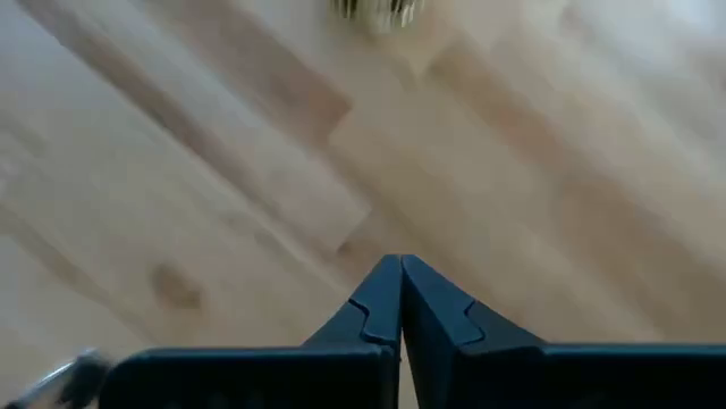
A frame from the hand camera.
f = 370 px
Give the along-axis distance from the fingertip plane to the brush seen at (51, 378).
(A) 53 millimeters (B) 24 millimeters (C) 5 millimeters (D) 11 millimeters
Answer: A
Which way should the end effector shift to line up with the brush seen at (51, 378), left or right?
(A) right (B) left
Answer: B
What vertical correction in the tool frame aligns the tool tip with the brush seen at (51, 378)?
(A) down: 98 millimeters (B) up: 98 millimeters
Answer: A
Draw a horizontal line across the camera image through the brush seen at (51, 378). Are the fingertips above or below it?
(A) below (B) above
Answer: B
